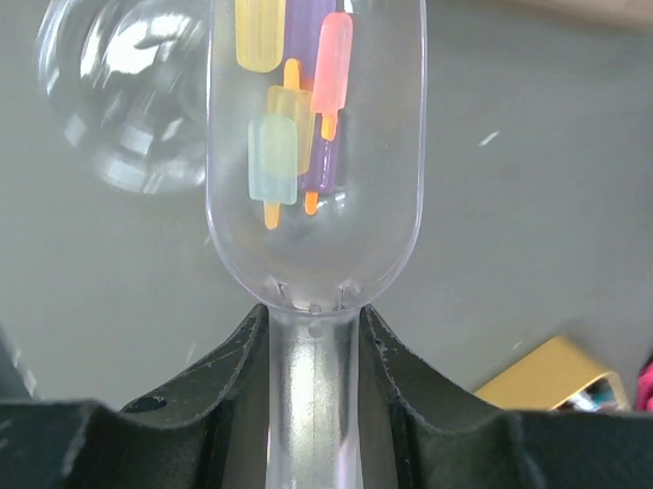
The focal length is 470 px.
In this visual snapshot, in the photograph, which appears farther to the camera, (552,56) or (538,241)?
(538,241)

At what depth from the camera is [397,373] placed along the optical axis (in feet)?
0.30

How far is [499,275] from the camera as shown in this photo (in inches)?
12.99

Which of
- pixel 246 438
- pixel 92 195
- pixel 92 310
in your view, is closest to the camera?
pixel 246 438

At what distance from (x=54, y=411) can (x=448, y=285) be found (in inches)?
12.03

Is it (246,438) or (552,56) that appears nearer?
(246,438)

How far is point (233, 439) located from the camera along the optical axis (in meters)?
0.07

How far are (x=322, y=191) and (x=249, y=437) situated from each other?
0.08 metres

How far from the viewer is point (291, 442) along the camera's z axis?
12.3 cm

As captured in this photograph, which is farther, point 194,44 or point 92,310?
point 92,310

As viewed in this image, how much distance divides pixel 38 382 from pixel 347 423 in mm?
228

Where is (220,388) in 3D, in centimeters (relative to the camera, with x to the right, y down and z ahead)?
(-1.9, 2.6, 8.3)

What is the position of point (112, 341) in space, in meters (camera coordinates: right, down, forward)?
(-0.126, 0.057, 0.272)

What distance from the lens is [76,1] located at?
0.21 meters

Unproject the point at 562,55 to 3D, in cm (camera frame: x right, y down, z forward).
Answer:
(14.3, -11.5, 28.1)

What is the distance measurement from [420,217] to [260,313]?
175 mm

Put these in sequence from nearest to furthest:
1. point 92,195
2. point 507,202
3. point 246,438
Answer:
1. point 246,438
2. point 92,195
3. point 507,202

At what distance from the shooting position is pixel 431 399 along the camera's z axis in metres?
0.08

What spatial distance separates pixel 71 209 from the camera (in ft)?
0.79

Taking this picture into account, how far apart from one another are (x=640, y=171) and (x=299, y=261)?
30.7cm

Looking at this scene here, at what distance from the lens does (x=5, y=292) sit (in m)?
0.25

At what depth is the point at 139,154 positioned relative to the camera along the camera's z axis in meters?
0.24

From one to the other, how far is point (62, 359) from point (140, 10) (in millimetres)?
195
